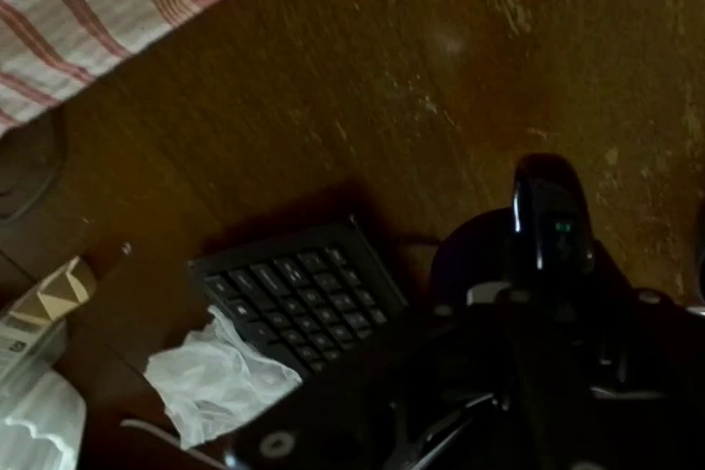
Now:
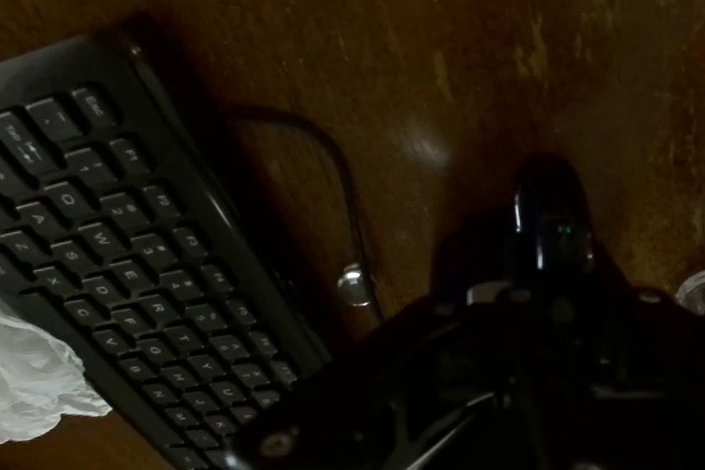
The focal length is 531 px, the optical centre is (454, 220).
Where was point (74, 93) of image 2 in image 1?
[326, 249]
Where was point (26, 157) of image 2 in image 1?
[292, 278]
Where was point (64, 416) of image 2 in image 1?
hidden
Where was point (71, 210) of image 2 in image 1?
[311, 301]
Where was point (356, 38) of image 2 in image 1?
[469, 201]
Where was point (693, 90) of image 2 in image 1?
[668, 215]
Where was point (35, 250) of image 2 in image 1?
[285, 321]
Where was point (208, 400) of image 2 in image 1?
hidden
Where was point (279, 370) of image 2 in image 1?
hidden
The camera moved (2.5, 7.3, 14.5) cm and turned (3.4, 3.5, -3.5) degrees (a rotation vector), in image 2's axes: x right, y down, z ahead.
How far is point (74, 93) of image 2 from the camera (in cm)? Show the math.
In image 1: (326, 249)
Lens distortion: small
Without the rotation = (326, 249) rotated by (-3.4, -3.5, 3.5) degrees = (288, 272)
Disparity in x = 288 - 74 = 214 px
Pixels from centre = 288 - 454 = -166 px
Depth = (focal length * move right - pixels from centre * move ahead) / disparity = (531 * 2.5 - (-166) * 14.5) / 214 = (1327.5 - (-2407)) / 214 = 3734.5 / 214 = 17.5 cm
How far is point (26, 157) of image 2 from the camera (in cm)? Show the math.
In image 1: (292, 278)
Lens distortion: small
Without the rotation = (292, 278) rotated by (-3.4, -3.5, 3.5) degrees = (250, 300)
Disparity in x = 250 - 26 = 224 px
Pixels from centre = 250 - 454 = -204 px
Depth = (focal length * move right - pixels from centre * move ahead) / disparity = (531 * 2.5 - (-204) * 14.5) / 224 = (1327.5 - (-2958)) / 224 = 4285.5 / 224 = 19.1 cm
